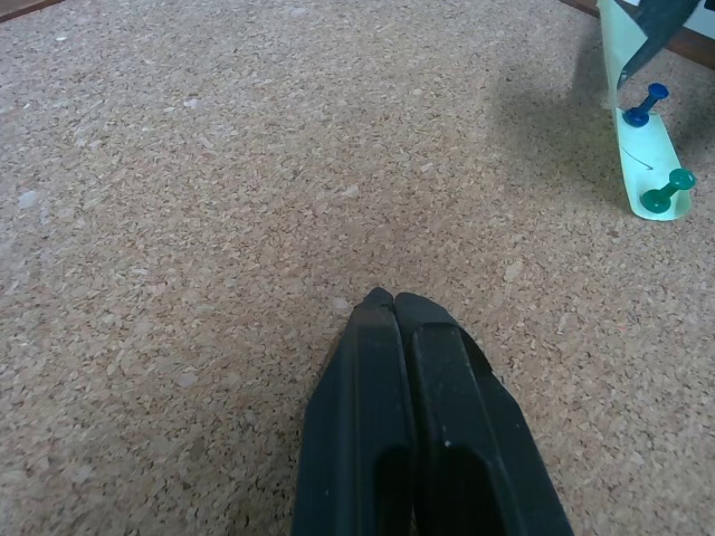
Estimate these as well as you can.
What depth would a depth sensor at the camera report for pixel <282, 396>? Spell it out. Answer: Nine centimetres
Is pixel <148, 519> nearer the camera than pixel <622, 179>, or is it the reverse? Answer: Pixel <148, 519>
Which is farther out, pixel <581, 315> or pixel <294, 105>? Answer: Pixel <294, 105>
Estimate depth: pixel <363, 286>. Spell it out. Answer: Eleven centimetres
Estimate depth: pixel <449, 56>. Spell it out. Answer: Seventeen centimetres
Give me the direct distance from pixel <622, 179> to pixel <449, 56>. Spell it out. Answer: Eight centimetres
